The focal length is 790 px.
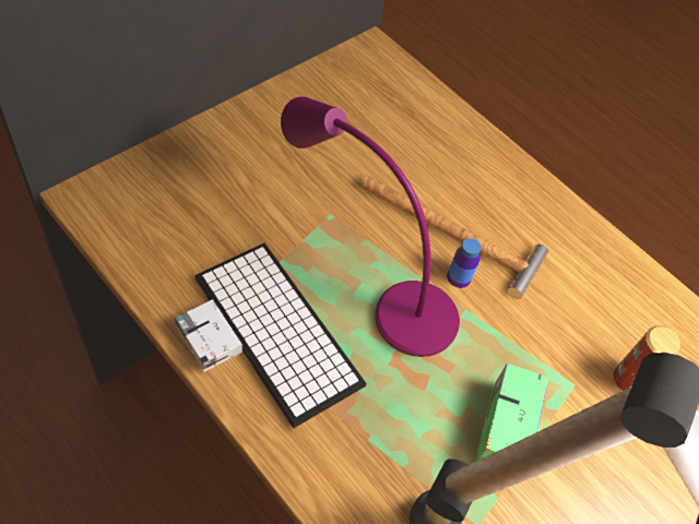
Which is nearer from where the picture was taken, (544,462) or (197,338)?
(544,462)

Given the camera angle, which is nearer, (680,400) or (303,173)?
(680,400)

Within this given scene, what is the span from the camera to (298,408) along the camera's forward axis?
1148mm

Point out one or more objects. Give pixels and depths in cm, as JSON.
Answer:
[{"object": "hammer", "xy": [460, 233], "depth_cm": 135.4}, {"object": "box", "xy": [208, 335], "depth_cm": 118.6}, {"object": "bottle", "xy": [464, 263], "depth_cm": 126.4}]

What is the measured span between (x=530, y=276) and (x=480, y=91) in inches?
59.35

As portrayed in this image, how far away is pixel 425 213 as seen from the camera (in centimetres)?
137.0

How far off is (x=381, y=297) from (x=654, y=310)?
472 millimetres

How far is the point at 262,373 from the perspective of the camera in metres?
1.177

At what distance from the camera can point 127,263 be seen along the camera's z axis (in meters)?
1.276

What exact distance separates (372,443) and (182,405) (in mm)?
915

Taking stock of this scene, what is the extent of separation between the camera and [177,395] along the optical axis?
1.956 metres

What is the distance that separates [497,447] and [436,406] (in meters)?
0.131

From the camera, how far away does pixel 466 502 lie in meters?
0.953

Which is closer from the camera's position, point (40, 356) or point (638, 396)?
point (638, 396)

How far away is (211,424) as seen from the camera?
192.4 cm

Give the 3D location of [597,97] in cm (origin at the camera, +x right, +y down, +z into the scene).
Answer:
(86.4, -57.2, 273.4)

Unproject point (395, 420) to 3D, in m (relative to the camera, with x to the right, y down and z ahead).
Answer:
(0.069, 0.237, 1.173)

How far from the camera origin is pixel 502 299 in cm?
131.5
